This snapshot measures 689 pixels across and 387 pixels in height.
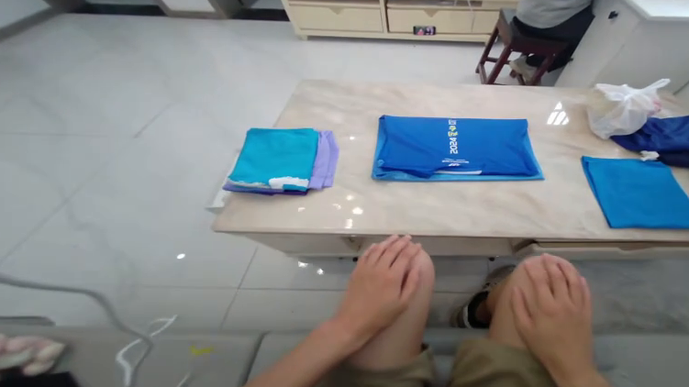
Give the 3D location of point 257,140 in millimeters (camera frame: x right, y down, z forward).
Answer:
(-200, -178, 771)

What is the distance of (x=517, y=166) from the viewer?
24.85 inches

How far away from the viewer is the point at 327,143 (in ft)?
2.612

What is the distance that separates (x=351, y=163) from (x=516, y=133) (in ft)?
1.580

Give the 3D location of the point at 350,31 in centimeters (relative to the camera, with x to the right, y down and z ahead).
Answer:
(1.9, -147.8, 186.1)

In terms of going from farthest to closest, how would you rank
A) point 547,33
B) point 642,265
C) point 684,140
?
point 547,33, point 642,265, point 684,140

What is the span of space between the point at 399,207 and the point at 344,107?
47.1 cm

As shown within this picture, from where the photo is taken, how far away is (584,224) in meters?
0.535

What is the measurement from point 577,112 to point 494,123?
298 millimetres

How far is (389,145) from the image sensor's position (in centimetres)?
76.8

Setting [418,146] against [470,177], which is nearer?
[470,177]

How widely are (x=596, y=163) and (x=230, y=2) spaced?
3006 mm

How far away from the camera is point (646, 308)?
0.732 m

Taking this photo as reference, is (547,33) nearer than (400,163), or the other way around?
(400,163)

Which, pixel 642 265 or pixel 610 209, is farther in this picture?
pixel 642 265

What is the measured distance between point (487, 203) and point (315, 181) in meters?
0.414

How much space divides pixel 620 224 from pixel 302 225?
70.9 cm

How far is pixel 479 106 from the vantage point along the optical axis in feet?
2.609

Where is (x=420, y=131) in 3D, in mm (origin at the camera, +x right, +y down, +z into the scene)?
(209, -234, 775)

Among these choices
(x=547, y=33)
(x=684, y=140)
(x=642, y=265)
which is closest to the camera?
(x=684, y=140)

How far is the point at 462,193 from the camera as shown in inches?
25.24

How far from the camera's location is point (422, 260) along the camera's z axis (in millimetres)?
462

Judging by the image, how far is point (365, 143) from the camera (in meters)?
0.791
